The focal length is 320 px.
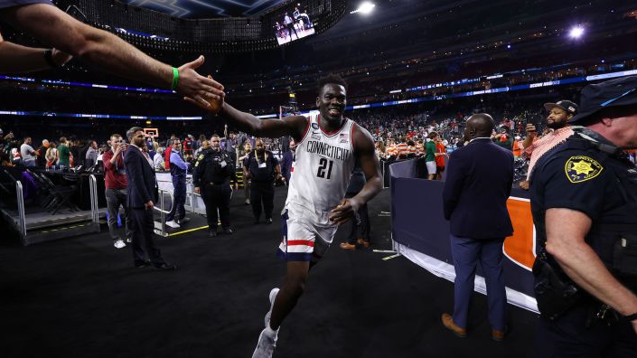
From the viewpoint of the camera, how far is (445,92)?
36678 mm

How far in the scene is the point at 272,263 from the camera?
571 cm

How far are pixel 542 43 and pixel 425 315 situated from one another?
36.7m

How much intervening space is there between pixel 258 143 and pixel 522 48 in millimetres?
34609

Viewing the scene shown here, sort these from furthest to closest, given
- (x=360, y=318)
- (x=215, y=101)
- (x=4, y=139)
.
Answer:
(x=4, y=139) > (x=360, y=318) > (x=215, y=101)

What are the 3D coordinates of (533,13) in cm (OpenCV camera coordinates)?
(2087, -1615, 3248)

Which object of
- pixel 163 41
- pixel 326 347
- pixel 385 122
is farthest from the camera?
pixel 385 122

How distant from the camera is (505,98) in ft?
115

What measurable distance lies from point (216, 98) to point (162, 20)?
1905 centimetres

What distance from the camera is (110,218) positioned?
668 centimetres

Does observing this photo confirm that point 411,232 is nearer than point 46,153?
Yes

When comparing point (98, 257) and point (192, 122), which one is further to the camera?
point (192, 122)

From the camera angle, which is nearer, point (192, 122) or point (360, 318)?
point (360, 318)

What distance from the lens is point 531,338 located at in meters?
3.44

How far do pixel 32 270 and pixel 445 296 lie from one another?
6.69 meters

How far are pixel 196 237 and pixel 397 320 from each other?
17.5 feet

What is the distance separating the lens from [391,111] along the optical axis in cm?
4255

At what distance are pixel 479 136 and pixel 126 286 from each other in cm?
521

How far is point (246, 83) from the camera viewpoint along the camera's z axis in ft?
141

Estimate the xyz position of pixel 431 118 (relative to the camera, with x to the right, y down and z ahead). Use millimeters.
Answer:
(12939, -6927, 37684)

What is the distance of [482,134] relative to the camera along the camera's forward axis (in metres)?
3.51

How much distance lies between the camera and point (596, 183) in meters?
1.61

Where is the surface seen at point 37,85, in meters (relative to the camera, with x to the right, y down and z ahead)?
(-28.04, -9.34, 30.52)
